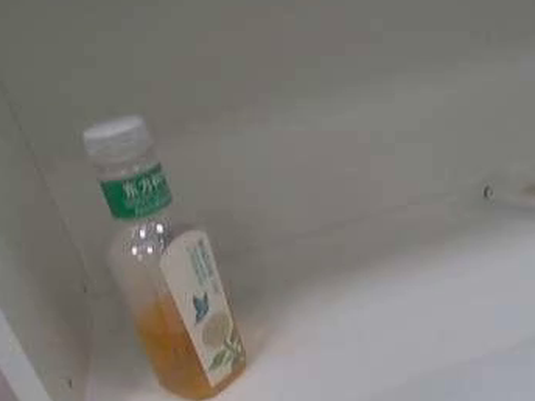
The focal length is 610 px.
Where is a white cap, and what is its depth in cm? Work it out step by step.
Pixel: (118, 140)
Opposite edges: (86, 150), (149, 132)
Size in pixels = √((149 - 86)² + (150 - 132)²) = 66 px
Real size ≈ 4.0 cm
Distance = focal length · real size / size in pixels = 610 · 4.0 / 66 = 37.0 cm
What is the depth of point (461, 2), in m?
0.615
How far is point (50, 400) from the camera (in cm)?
41.8
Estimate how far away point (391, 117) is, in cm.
64.8
